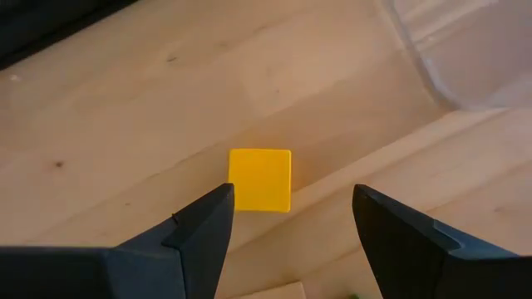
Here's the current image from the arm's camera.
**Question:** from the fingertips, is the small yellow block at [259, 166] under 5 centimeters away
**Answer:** Yes

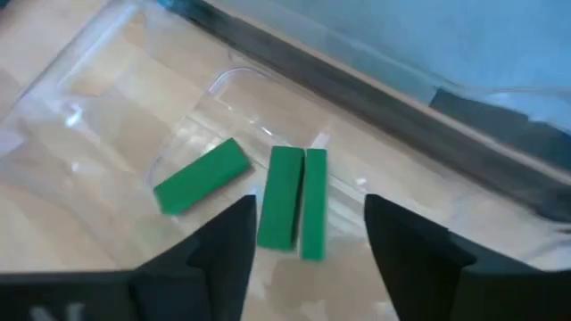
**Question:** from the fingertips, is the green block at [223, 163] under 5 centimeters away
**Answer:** No

